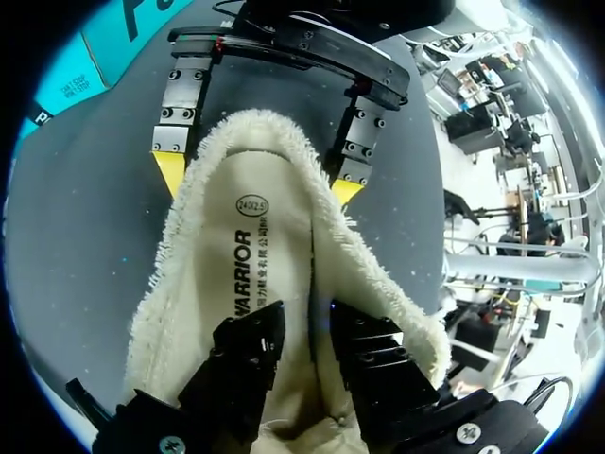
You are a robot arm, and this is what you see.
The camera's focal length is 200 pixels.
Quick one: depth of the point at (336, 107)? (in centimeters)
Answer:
approximately 15.6 cm
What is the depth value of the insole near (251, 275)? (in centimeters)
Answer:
approximately 10.3 cm
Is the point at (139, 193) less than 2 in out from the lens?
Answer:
no
